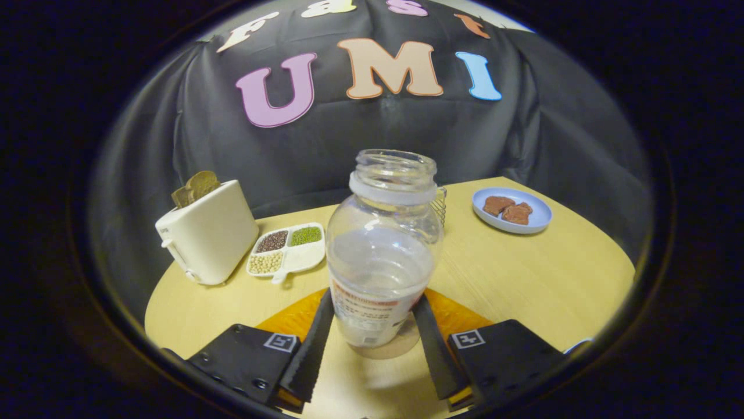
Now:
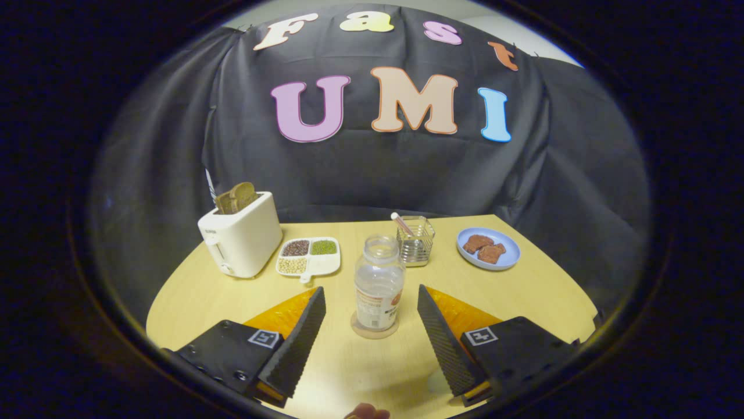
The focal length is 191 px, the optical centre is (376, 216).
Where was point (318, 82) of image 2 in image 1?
[283, 64]
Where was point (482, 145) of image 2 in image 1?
[473, 105]
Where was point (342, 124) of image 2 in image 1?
[314, 99]
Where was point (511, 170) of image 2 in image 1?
[510, 130]
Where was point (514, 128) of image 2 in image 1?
[503, 88]
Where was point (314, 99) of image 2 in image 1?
[281, 80]
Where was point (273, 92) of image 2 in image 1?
[238, 83]
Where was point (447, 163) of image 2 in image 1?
[440, 126]
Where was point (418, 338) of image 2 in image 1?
hidden
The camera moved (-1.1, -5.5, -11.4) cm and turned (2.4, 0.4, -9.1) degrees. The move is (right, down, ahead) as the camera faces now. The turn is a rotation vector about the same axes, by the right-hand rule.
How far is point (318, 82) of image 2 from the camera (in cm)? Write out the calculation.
Match in image 1: (283, 64)
Lens distortion: too large to triangulate
Depth ~ 51.1 cm
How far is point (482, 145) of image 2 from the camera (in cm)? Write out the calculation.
Match in image 1: (473, 105)
Lens distortion: too large to triangulate
Depth ~ 69.1 cm
